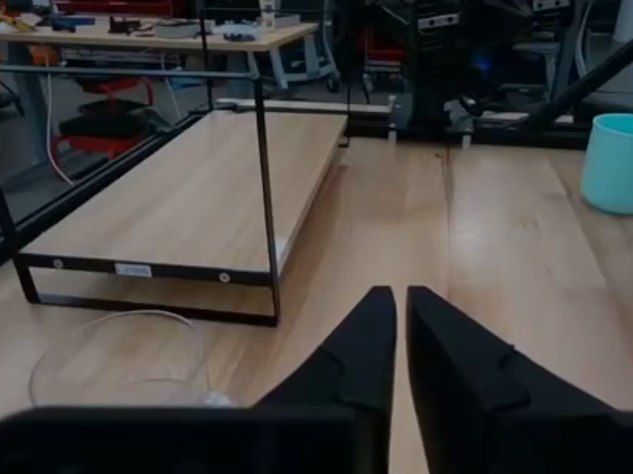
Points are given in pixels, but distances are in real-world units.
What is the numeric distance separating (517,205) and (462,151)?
188mm

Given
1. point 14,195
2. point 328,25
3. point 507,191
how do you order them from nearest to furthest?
1. point 507,191
2. point 14,195
3. point 328,25

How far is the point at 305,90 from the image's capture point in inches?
122.30

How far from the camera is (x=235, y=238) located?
41.4cm

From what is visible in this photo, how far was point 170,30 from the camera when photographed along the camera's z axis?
2.146m

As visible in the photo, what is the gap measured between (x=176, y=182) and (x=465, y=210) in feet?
1.016

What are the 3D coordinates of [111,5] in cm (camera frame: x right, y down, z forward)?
(-141.9, -161.5, 358.5)

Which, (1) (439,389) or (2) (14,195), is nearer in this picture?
(1) (439,389)

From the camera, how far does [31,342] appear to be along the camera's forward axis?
0.383m

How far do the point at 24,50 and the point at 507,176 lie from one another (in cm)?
270.6

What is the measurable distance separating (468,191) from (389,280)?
219 millimetres

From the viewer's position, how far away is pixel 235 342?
37.6 centimetres

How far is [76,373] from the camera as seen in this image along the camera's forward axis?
354mm

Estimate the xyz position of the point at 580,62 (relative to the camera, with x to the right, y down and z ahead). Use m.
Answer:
(1.255, -0.827, 2.260)

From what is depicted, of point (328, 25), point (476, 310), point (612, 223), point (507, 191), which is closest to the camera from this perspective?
point (476, 310)

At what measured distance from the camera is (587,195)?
1.814 ft

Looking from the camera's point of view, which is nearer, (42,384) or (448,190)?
(42,384)

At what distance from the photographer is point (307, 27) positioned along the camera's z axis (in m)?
2.275

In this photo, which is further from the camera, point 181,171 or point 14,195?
point 14,195

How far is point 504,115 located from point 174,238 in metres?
0.581

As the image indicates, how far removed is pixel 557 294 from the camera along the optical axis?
0.412 meters

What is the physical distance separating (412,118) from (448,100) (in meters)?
0.058

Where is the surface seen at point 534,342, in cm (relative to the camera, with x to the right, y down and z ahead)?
(16.3, 7.9, 36.4)
